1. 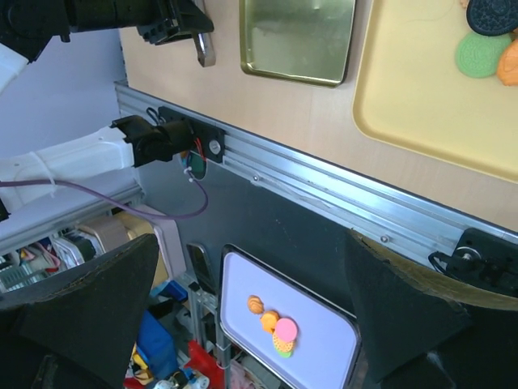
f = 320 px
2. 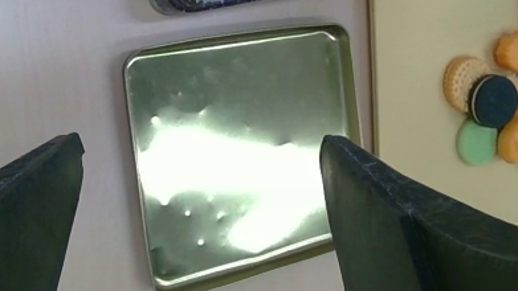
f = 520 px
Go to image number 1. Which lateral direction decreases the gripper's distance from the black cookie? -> right
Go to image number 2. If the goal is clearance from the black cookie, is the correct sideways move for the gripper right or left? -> left
